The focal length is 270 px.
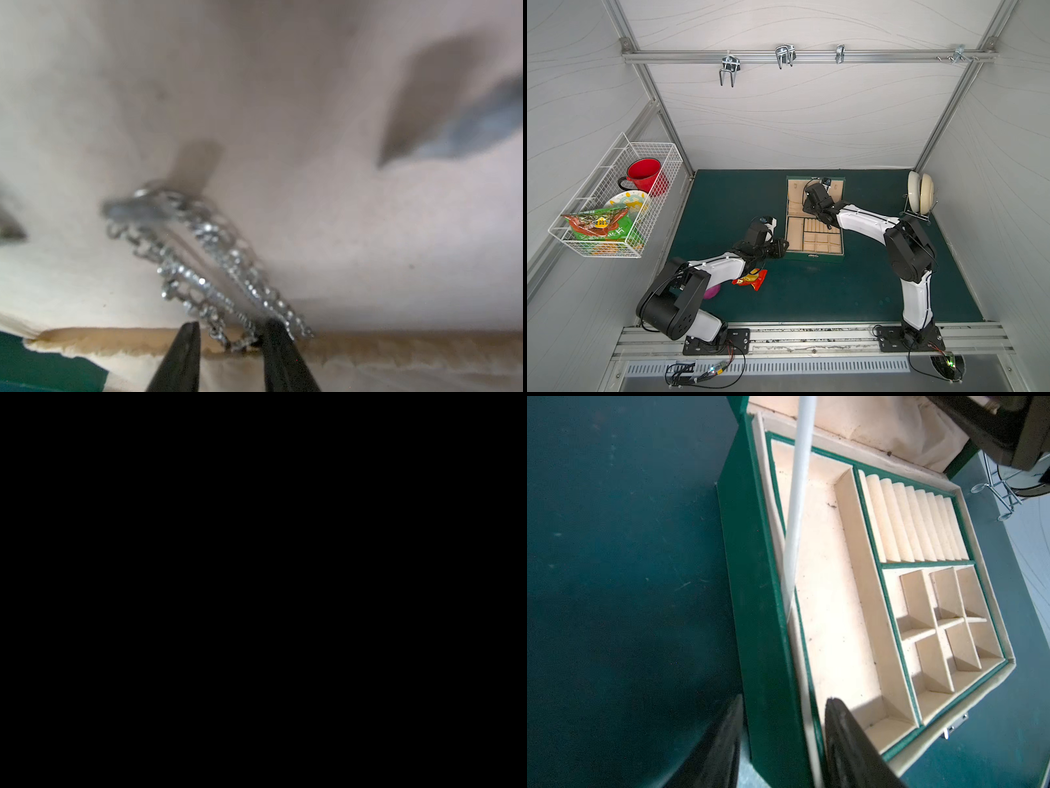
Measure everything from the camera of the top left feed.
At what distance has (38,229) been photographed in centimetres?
6.3

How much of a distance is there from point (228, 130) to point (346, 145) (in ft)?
0.07

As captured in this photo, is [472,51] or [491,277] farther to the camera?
[491,277]

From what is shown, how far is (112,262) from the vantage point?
7.5 cm

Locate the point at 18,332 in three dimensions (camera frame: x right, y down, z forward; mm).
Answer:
(-118, 62, 115)

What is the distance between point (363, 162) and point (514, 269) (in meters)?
0.05

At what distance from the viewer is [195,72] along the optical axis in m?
0.04

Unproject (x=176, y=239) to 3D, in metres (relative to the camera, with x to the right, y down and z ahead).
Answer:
(-0.022, 0.010, 0.066)

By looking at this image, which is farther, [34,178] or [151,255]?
[151,255]

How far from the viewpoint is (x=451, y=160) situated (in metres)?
0.05

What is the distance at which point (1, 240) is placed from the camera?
6.6cm

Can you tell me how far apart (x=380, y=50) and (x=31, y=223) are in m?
0.08

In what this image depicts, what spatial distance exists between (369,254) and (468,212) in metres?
0.02

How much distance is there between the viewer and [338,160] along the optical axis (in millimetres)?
50

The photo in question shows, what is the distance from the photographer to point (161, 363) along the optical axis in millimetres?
71

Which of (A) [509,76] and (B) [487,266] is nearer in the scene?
(A) [509,76]

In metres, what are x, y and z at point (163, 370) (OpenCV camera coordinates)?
(-0.026, 0.043, 0.069)

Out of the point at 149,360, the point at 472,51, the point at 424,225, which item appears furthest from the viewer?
the point at 149,360

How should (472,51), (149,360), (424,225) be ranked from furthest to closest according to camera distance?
(149,360), (424,225), (472,51)

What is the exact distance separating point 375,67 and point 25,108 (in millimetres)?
56

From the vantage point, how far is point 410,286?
7.9cm

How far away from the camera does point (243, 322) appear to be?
0.302 ft

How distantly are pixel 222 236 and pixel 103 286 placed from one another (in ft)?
0.17
